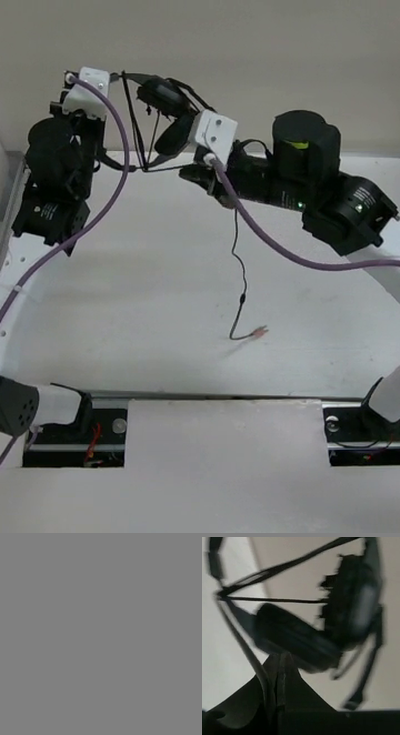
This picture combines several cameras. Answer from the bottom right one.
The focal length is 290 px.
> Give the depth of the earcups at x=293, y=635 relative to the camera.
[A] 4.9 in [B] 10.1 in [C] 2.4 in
[B]
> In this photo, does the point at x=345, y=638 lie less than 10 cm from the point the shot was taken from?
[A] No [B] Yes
[A]
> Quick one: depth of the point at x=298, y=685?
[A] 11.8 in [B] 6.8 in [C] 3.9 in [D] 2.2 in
[C]
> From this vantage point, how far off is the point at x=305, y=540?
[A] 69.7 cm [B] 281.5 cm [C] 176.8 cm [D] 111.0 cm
[A]
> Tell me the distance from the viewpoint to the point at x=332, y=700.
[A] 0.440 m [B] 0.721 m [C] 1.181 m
[B]
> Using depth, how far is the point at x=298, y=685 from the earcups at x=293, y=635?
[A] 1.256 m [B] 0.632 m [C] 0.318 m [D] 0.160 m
[D]
